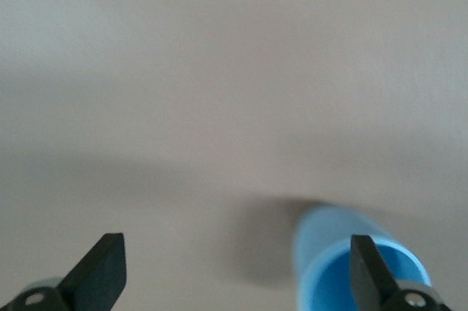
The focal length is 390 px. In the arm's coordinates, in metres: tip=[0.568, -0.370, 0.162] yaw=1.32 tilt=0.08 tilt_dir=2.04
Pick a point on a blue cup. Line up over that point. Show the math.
Blue cup: pixel (324, 253)
Going straight down, the gripper lands at: (238, 180)
Error right in the picture: about 0.051 m
Error up in the picture: about -0.027 m
Picture right, in the arm's axes = (cos(yaw), sin(yaw)) = (cos(1.32), sin(1.32)) = (0.248, 0.969)
Picture up, in the arm's axes = (-sin(yaw), cos(yaw)) = (-0.969, 0.248)
Move = error right * picture right + error up * picture up = 0.051 * (0.248, 0.969) + (-0.027) * (-0.969, 0.248) = (0.039, 0.043) m
Target = tip + move = (0.568, -0.370) + (0.039, 0.043) = (0.607, -0.327) m
Length of the move = sqrt(0.039^2 + 0.043^2) = 0.058 m
Lined up before moving (within 0.02 m)? 0.058 >= 0.02, so no
